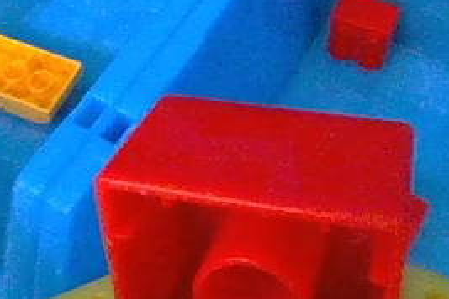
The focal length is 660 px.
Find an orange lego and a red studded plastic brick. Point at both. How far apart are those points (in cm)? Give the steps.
Orange lego: pixel (10, 76), depth ≈ 33.6 cm
Red studded plastic brick: pixel (261, 224), depth ≈ 6.6 cm
Offset in the image plane ≈ 12.5 cm
Depth offset = 33.6 − 6.6 = 27.0 cm
Total distance = √(offset in the image plane² + depth offset²) = √(12.5² + 27.0²) = 29.8 cm
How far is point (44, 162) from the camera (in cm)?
20.9
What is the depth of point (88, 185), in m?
0.204
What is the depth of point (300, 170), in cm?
6.9
